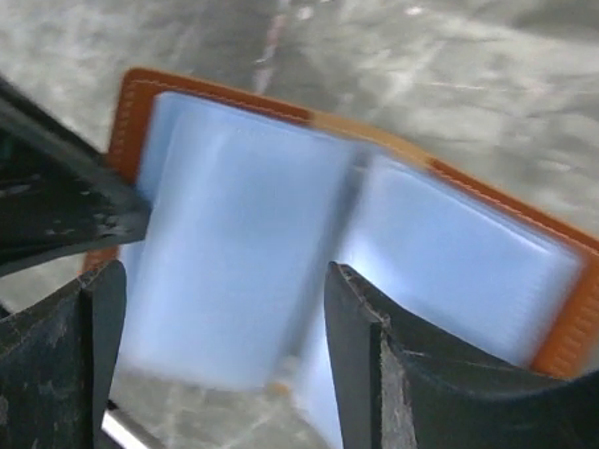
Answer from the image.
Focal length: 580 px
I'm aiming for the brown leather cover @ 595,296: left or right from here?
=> Right.
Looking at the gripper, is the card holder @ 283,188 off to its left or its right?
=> Right.
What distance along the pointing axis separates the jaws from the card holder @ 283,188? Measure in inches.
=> Approx. 1.3 inches.
